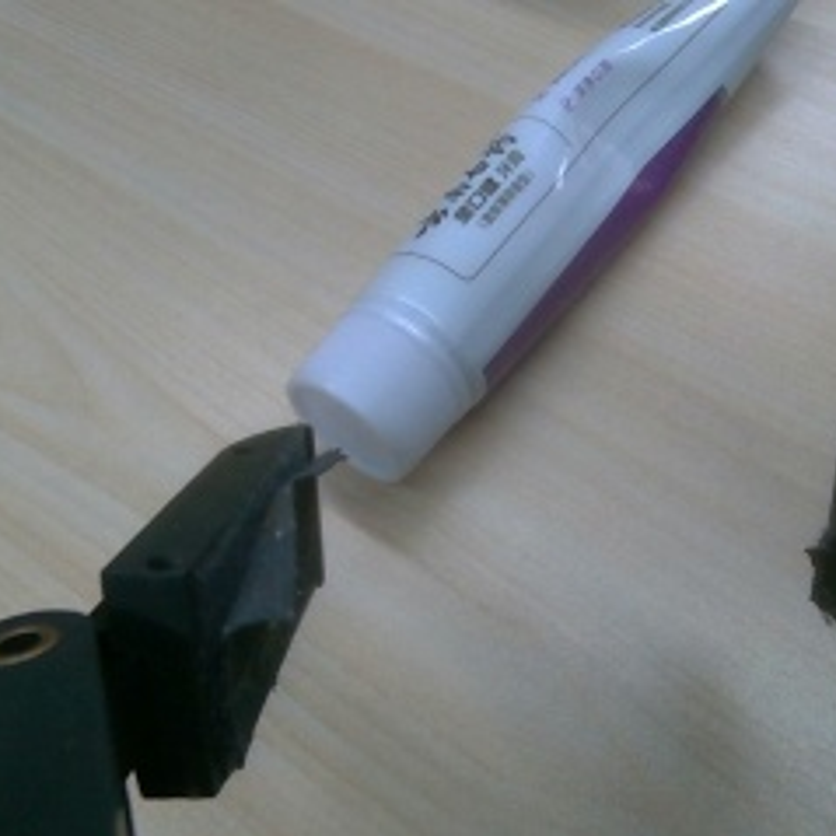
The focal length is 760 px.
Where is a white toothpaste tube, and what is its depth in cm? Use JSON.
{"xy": [526, 229], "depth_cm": 14.4}
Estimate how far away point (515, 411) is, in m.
0.156
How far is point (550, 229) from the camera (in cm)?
14.7
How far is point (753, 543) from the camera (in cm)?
14.2
